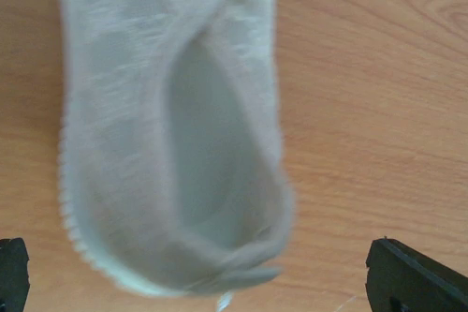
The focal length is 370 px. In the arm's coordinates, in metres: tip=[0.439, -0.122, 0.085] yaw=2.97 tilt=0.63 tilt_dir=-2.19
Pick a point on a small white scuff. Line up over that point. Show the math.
Small white scuff: pixel (224, 301)
Spot straight below the gripper: (149, 226)
Error right in the image ≈ 0.036 m
Error up in the image ≈ -0.035 m
Image right, in the arm's axes = (cos(yaw), sin(yaw)) = (cos(2.97), sin(2.97)) = (-0.985, 0.171)
Image up, in the arm's axes = (-sin(yaw), cos(yaw)) = (-0.171, -0.985)
Move = error right · image right + error up · image up = 0.036 · (-0.985, 0.171) + (-0.035) · (-0.171, -0.985) = (-0.029, 0.041) m
New position = tip + move = (0.439, -0.122) + (-0.029, 0.041) = (0.410, -0.081) m
Length of the move = √((-0.029)² + 0.041²) = 0.050 m
Lined up before the move (within 0.02 m)? 0.050 ≥ 0.02, so no
